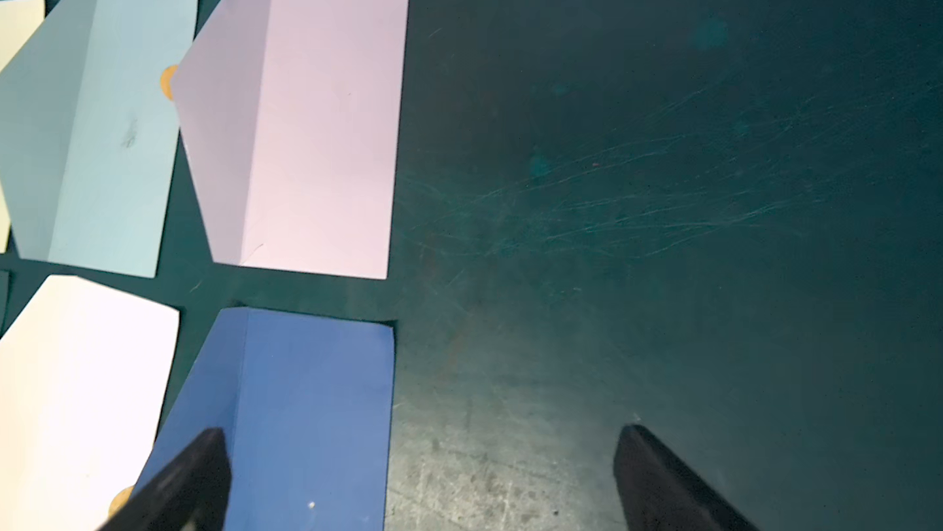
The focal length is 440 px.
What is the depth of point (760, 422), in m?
0.223
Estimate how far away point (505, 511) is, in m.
0.249
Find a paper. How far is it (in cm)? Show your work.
Pixel: (286, 86)
Endpoints: (172, 92), (399, 110)
Span in the image = √((399 − 172)² + (110 − 92)²) = 228 px
Physical span ≈ 15.2 cm
Depth = focal length × physical span ÷ span in the image = 440 × 15.2 ÷ 228 = 29.3 cm
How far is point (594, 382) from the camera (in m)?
0.245
